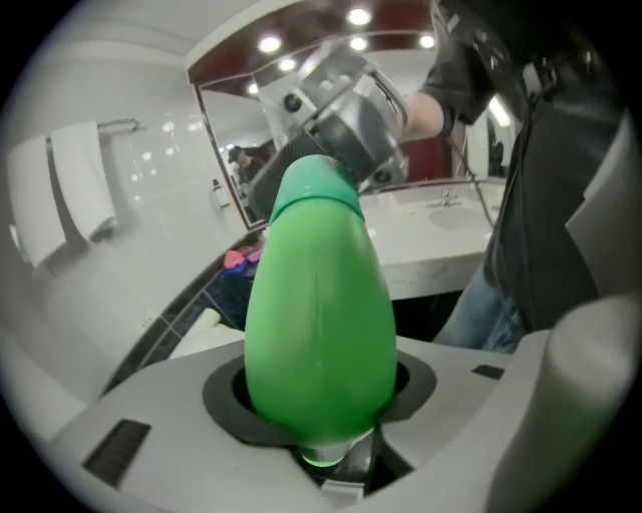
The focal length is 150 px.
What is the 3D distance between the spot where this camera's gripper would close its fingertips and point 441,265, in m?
0.577

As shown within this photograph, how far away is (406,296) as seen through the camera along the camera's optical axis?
58.6cm

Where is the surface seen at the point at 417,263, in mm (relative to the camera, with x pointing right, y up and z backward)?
(356, -30, -486)

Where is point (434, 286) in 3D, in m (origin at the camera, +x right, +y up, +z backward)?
(0.482, -0.130, -0.530)

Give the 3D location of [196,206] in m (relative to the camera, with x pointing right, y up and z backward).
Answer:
(-0.601, 0.236, -0.609)

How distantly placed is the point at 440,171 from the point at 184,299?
1846mm

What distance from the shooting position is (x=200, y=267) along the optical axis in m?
0.618

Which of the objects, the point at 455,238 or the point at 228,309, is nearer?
the point at 455,238

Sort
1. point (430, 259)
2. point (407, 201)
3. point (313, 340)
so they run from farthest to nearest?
point (407, 201) → point (430, 259) → point (313, 340)

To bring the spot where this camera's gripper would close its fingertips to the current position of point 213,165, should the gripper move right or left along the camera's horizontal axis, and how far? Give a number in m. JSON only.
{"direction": "left", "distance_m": 0.610}

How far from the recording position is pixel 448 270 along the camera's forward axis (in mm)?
476

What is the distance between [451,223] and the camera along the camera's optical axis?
0.595m

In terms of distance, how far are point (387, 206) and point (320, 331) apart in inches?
41.66

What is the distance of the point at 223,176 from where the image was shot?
2.512 ft

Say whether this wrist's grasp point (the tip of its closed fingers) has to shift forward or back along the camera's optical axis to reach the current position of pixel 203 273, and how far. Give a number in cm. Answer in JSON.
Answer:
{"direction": "forward", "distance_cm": 51.7}

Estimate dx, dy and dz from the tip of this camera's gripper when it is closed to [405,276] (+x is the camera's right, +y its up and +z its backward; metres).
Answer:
(0.325, -0.028, -0.417)

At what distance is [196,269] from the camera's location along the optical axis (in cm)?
59.7

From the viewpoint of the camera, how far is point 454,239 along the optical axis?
0.499 m

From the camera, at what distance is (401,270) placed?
514 mm

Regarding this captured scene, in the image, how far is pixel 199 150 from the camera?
23.30 inches

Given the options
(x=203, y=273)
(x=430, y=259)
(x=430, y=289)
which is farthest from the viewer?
(x=203, y=273)

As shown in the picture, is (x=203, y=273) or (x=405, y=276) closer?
(x=405, y=276)

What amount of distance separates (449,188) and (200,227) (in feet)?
4.574

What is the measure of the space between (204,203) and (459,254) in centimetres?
115.3

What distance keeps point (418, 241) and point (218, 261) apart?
967 mm

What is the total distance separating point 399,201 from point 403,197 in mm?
39
